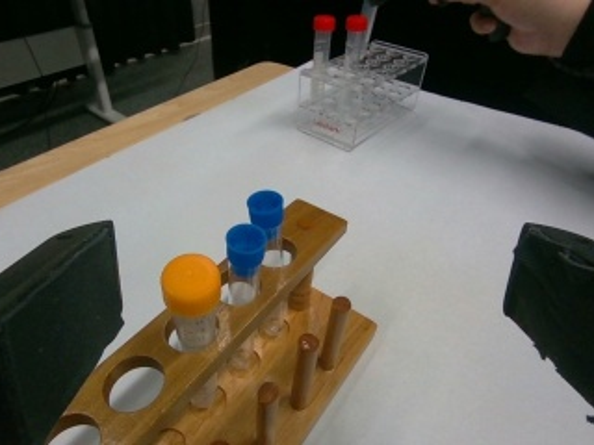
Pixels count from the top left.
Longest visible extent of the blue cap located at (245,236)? 0.8 in
